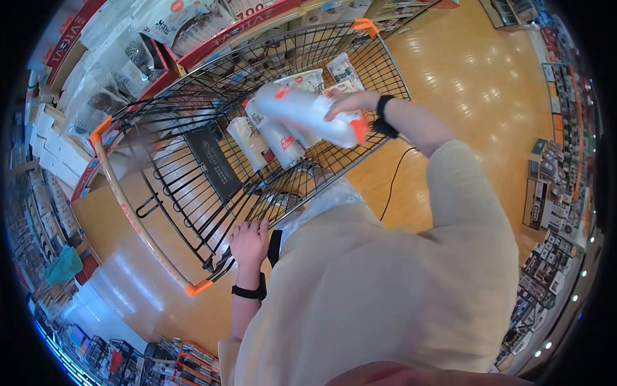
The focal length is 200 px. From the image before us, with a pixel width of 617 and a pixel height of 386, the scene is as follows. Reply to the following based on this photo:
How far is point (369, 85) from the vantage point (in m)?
0.715

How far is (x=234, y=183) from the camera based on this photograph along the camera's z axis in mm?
701

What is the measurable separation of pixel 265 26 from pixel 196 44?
8.11 inches

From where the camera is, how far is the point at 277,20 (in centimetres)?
41.4

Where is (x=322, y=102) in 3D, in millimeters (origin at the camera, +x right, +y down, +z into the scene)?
(39, -240, 491)

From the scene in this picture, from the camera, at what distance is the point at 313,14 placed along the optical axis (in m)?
0.505

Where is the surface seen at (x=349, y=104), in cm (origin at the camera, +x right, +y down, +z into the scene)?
(10.4, -22.2, 46.2)

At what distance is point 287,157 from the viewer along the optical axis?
856 millimetres

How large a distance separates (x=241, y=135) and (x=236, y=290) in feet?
2.001

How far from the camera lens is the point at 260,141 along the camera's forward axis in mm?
819

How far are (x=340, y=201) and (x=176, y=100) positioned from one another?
76.0 cm

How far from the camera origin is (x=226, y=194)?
63.8 centimetres

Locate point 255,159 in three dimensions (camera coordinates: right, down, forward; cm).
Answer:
(-22.8, -14.5, 82.6)

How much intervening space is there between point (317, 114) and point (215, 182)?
390 millimetres

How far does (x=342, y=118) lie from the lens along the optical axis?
0.478 meters

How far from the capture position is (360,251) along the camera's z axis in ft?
0.917
